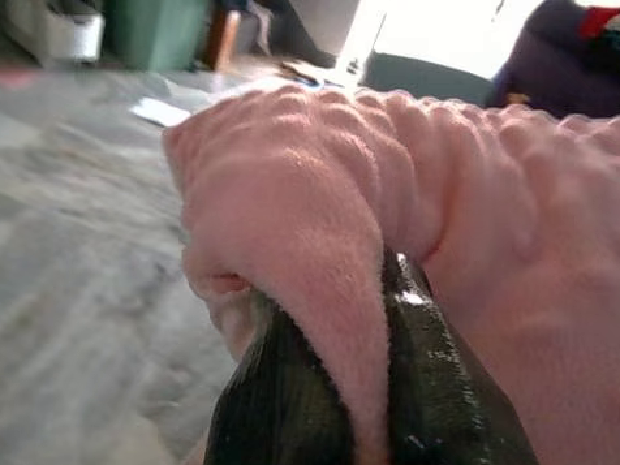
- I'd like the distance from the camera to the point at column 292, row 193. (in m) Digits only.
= 0.08
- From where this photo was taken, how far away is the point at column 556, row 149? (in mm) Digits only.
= 139
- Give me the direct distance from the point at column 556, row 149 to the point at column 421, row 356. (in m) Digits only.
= 0.10
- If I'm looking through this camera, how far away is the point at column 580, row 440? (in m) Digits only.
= 0.08
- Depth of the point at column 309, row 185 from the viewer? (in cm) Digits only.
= 8
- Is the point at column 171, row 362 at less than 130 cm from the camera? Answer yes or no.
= yes
